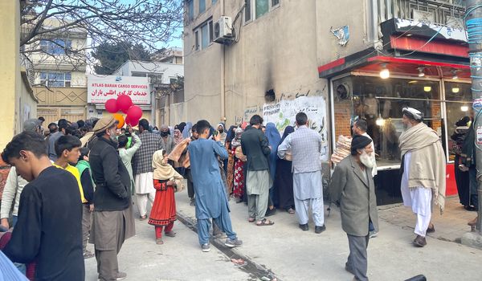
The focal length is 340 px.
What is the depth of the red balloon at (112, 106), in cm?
760.2
